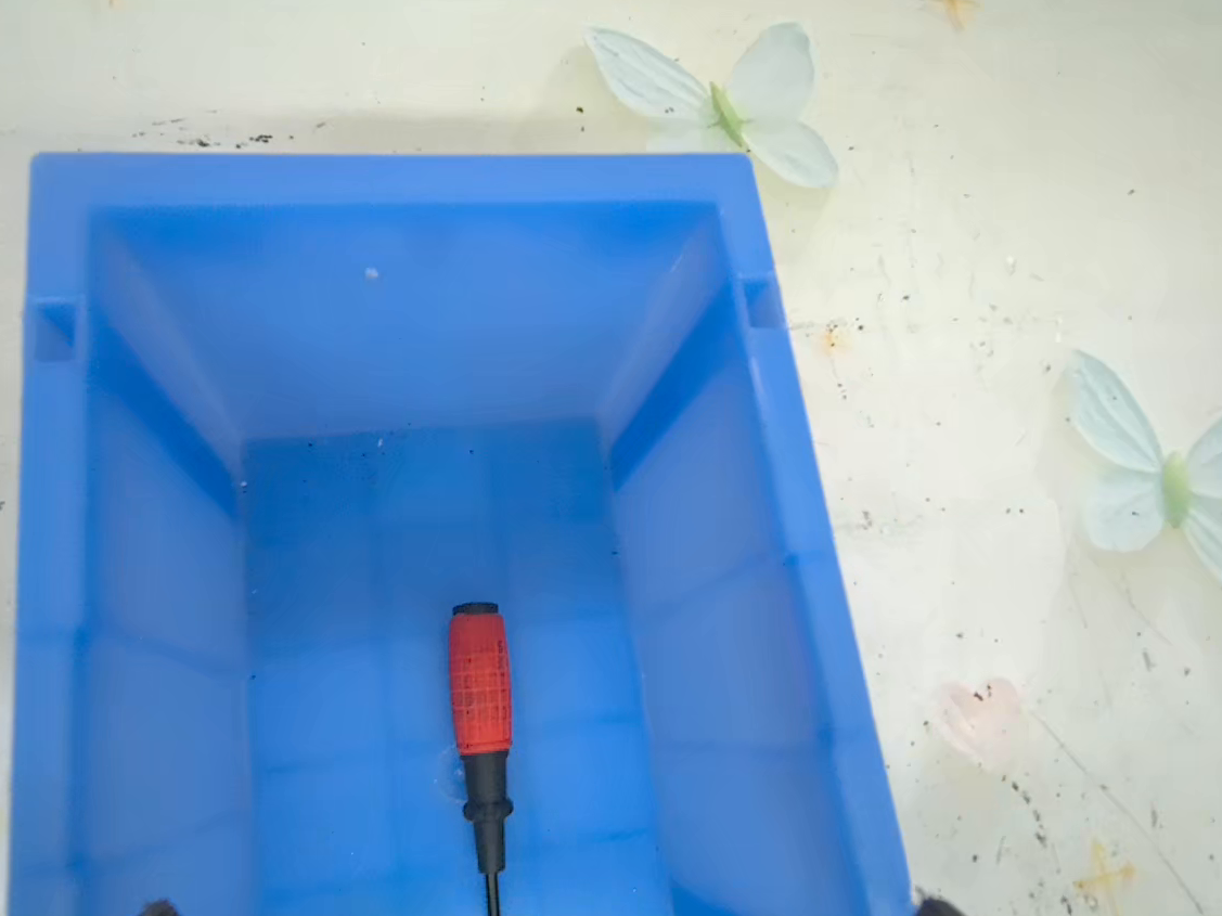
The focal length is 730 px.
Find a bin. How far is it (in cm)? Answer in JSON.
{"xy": [393, 179], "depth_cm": 15.3}
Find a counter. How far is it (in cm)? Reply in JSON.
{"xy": [1002, 695], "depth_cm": 27.3}
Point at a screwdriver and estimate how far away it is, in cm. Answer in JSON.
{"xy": [478, 695], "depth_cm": 22.1}
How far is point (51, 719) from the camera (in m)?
0.12
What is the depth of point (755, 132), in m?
0.32
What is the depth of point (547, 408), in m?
0.26
